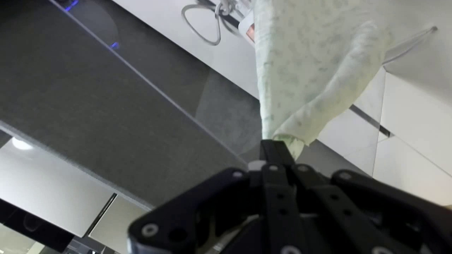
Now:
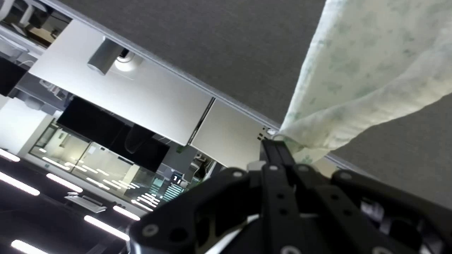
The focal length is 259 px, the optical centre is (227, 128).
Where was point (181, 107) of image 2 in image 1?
[84, 192]
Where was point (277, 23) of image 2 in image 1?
[185, 119]
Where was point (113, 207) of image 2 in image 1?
out of view
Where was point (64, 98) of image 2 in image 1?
out of view
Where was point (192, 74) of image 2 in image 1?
[88, 168]
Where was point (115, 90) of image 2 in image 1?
[5, 171]
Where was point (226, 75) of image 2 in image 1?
[127, 169]
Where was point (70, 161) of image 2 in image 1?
out of view
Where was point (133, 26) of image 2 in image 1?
[26, 115]
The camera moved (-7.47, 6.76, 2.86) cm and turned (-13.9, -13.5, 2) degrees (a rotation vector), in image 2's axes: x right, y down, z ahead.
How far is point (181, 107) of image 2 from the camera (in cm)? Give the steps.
Match in image 1: (84, 192)
Lens distortion: small
Corrected for the turn = (84, 192) rotated by (13.9, 13.5, -2) degrees = (160, 128)
Disparity in x = 160 - 181 = -21 px
Pixels from centre = 160 - 227 = -67 px
Depth = (focal length × move right - pixels from centre × move ahead) / disparity = (259 × (-7.47) - (-67) × 2.86) / (-21) = (-1934.73 - (-191.62)) / (-21) = -1743.11 / (-21) = 83.0 cm
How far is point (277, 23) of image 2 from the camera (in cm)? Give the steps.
Match in image 1: (185, 119)
Lens distortion: small
Corrected for the turn = (185, 119) rotated by (13.9, 13.5, -2) degrees = (245, 55)
Disparity in x = 245 - 277 = -32 px
Pixels from centre = 245 - 227 = 18 px
Depth = (focal length × move right - pixels from centre × move ahead) / disparity = (259 × (-7.47) - 18 × 2.86) / (-32) = (-1934.73 - 51.48) / (-32) = -1986.21 / (-32) = 62.1 cm
